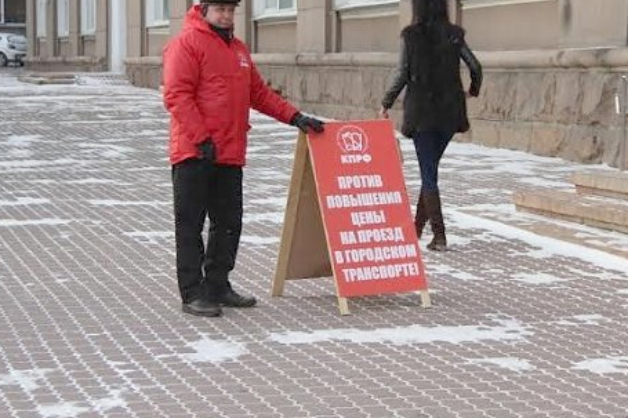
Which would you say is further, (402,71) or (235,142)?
(402,71)

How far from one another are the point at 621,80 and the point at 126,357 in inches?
302

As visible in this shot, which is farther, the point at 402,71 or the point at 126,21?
the point at 126,21

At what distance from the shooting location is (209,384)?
5.73m

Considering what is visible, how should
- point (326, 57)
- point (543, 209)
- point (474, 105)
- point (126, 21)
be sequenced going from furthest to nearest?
point (126, 21)
point (326, 57)
point (474, 105)
point (543, 209)

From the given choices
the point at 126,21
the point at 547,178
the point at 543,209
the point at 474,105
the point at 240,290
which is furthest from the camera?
the point at 126,21

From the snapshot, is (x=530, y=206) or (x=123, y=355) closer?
(x=123, y=355)

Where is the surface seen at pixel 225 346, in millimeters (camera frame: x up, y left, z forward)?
(-656, 420, 6435)

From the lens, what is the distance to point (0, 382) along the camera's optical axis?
573cm

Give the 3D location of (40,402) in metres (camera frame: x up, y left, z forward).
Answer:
(-0.77, 1.09, 5.43)

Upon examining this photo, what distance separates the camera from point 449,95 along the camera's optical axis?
8973 millimetres

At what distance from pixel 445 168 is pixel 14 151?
564cm

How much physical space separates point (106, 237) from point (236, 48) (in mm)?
2979

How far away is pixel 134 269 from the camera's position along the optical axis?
8.53 meters

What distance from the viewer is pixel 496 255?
29.7 ft

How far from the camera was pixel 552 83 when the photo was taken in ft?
49.9

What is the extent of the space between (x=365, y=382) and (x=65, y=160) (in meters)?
10.5

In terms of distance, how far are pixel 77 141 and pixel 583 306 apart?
12.2 meters

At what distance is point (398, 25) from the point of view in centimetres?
1986

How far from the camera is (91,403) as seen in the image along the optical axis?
17.8ft

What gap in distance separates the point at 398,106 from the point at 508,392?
13.0 metres

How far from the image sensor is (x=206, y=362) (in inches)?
241

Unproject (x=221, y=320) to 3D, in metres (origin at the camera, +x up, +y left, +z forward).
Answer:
(-0.58, 0.48, 7.06)
